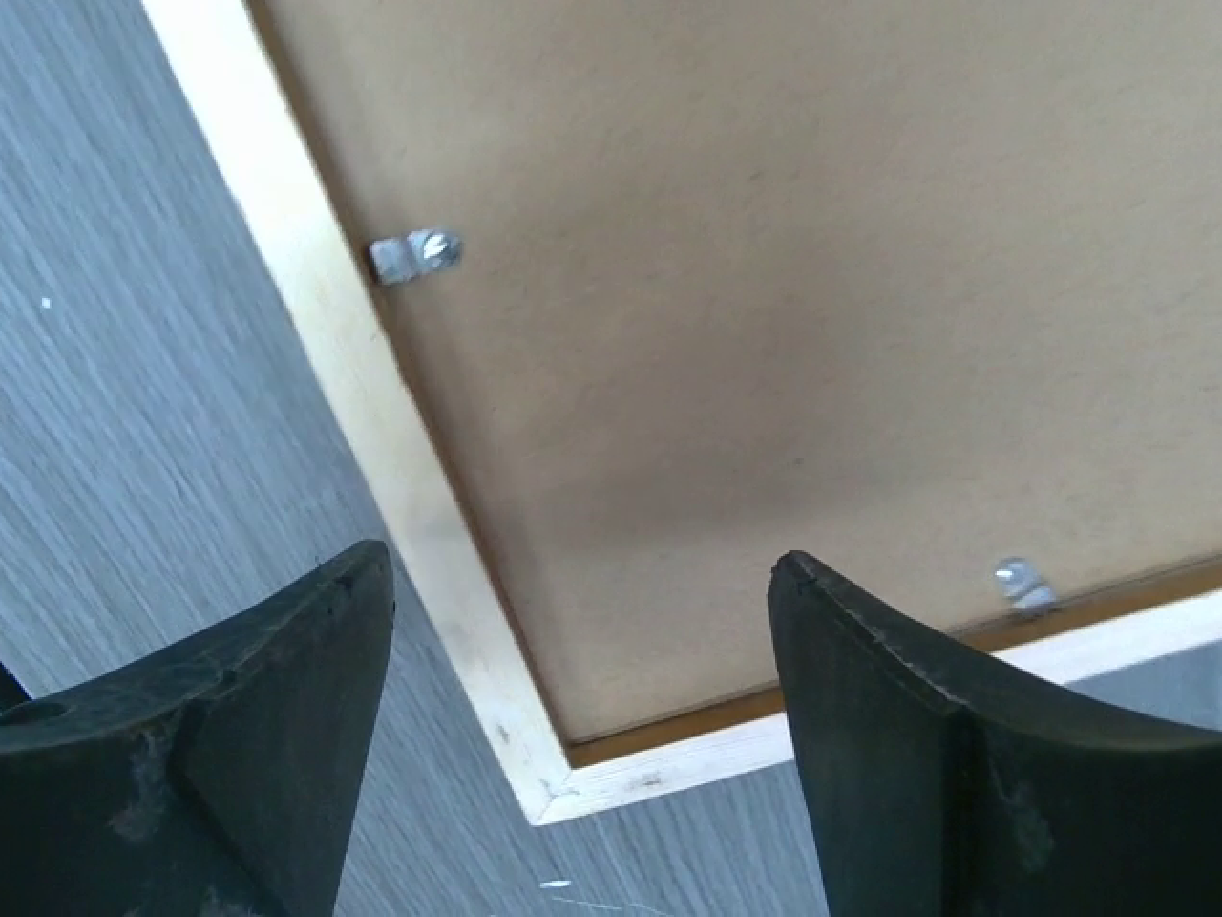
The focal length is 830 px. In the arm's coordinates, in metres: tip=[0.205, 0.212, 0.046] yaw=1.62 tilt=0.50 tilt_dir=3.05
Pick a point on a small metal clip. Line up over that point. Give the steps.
Small metal clip: pixel (422, 253)
Going straight down, the gripper lands at: (569, 499)
Error right in the picture ≈ -0.027 m
Error up in the picture ≈ 0.052 m
Picture right, in the arm's axes = (cos(yaw), sin(yaw)) = (cos(1.62), sin(1.62)) = (-0.049, 0.999)
Picture up, in the arm's axes = (-sin(yaw), cos(yaw)) = (-0.999, -0.049)
Move = error right × picture right + error up × picture up = -0.027 × (-0.049, 0.999) + 0.052 × (-0.999, -0.049) = (-0.051, -0.030) m
Goal = tip + move = (0.205, 0.212) + (-0.051, -0.030) = (0.154, 0.182) m
Length of the move = √((-0.051)² + (-0.030)²) = 0.059 m
Lined up before moving (within 0.02 m)? 0.059 ≥ 0.02, so no
